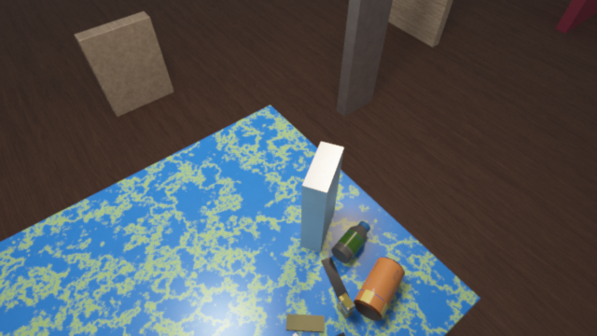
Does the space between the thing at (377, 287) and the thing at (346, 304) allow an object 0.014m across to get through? no
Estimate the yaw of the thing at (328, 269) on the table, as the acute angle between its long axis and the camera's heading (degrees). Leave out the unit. 21
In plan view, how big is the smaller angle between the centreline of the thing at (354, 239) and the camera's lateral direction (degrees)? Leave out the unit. 50
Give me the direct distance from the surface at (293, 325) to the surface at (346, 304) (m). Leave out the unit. 0.122
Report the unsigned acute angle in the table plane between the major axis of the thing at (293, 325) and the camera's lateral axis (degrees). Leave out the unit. 3
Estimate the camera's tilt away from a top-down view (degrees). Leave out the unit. 39
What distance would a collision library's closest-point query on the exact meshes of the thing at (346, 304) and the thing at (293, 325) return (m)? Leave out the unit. 0.035
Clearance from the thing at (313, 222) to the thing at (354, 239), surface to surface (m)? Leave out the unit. 0.024
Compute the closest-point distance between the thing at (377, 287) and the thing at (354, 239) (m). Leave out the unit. 0.048
